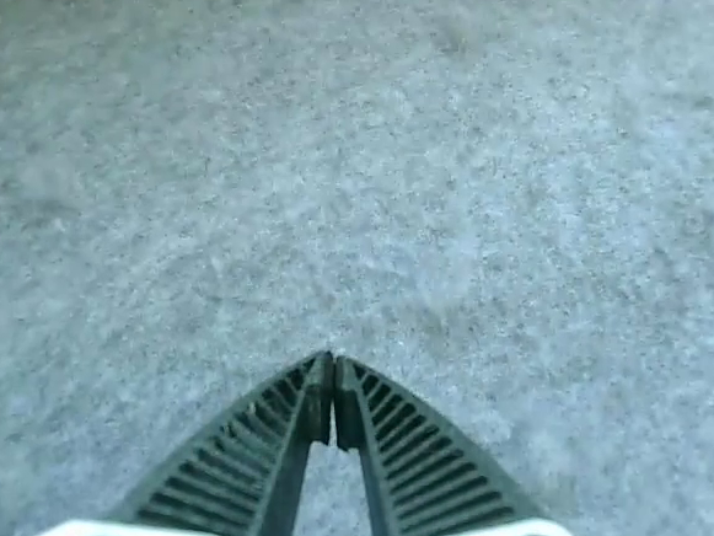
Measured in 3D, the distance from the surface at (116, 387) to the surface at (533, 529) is 15 cm.
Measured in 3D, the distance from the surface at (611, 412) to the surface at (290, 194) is 13 cm.
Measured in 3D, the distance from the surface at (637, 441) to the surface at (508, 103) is 14 cm.
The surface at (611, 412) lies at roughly 16 cm from the camera.
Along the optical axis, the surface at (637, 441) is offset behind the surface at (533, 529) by 9 cm.
